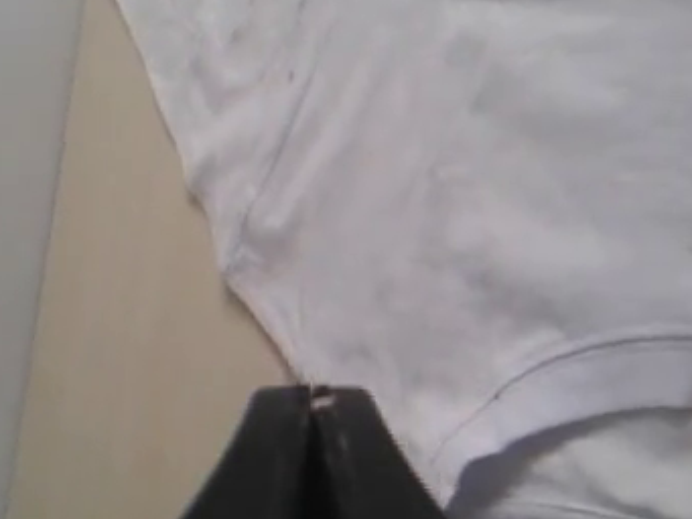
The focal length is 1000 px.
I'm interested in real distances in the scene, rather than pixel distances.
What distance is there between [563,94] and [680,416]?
0.098 meters

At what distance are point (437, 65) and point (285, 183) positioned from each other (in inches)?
3.57

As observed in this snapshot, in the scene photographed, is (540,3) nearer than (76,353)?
Yes

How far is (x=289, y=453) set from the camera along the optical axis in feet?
0.323

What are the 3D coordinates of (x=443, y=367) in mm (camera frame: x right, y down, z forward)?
(32, 36, 335)

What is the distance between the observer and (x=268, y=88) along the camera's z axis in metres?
0.413

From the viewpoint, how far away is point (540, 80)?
1.009ft

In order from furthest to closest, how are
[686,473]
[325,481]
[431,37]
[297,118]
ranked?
[297,118] → [431,37] → [686,473] → [325,481]

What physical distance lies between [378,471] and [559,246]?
0.217 metres

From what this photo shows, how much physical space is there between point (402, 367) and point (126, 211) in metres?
0.207

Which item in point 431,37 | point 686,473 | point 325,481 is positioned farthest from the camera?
point 431,37

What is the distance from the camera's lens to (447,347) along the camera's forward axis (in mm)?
334

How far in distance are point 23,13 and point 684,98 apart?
1.227 feet

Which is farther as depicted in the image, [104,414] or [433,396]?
[104,414]

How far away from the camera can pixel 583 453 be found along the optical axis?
29.4cm

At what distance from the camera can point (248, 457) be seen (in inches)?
3.83

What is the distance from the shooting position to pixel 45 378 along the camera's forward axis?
21.84 inches

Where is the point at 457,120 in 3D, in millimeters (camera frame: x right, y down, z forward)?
(37, -47, 333)

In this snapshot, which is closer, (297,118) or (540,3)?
(540,3)

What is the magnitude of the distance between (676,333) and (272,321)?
0.578ft

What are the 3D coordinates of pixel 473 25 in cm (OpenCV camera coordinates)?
(4.2, -7.8, 32.8)

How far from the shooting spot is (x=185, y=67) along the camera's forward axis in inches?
18.17

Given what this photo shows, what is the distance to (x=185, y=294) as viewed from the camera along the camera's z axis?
17.89 inches
